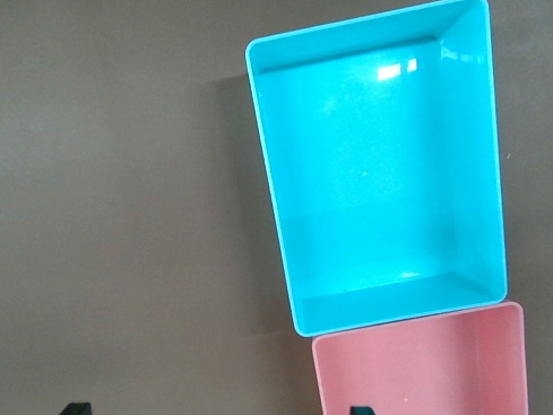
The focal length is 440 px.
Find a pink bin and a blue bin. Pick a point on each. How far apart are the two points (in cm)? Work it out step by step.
Pink bin: pixel (440, 378), depth ≈ 61.1 cm
Blue bin: pixel (376, 104), depth ≈ 53.3 cm
Difference across the image ≈ 37.4 cm
Depth difference = 61.1 - 53.3 = 7.8 cm
Distance = sqrt(difference across the image^2 + depth difference^2) = sqrt(37.4^2 + 7.8^2) = 38.2 cm
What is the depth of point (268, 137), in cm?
54.4
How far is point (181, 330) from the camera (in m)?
0.60
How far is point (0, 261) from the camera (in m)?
0.58
